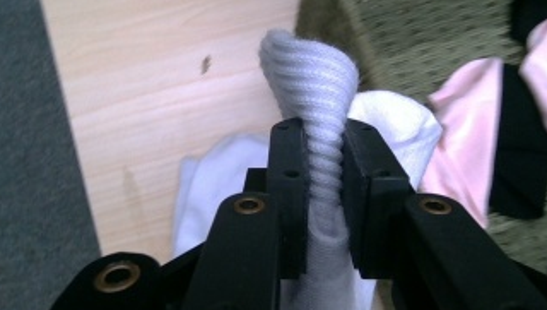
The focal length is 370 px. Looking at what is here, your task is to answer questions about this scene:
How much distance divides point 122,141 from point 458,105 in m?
0.262

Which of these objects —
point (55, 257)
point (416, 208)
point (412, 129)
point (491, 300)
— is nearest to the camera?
point (491, 300)

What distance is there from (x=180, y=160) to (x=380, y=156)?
22.2 centimetres

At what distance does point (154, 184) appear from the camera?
0.284 metres

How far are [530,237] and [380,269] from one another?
0.907 feet

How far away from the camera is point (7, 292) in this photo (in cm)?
84.4

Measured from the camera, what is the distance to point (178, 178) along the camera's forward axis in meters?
0.286

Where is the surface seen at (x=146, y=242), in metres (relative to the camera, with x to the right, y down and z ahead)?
(-0.093, 0.064, 0.277)

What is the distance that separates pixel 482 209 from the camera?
0.907ft

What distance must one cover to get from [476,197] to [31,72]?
3.365 ft

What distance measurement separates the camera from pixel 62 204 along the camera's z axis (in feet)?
2.898

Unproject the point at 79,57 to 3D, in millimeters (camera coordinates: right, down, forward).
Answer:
(-153, -77, 299)

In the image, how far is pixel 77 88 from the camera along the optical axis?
0.967 ft

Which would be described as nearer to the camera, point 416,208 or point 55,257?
point 416,208

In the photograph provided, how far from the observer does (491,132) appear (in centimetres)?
28.2

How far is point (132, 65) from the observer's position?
0.985 feet

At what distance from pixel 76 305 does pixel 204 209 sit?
215mm

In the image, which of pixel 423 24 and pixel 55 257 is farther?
pixel 55 257

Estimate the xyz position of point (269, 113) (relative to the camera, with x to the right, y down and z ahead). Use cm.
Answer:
(-0.3, -3.3, 30.0)

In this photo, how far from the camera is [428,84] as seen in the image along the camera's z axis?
1.008ft

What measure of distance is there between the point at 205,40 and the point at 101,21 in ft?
0.279

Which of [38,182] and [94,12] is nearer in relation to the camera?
[94,12]

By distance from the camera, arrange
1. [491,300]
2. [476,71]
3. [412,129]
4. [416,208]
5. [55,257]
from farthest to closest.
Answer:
1. [55,257]
2. [476,71]
3. [412,129]
4. [416,208]
5. [491,300]
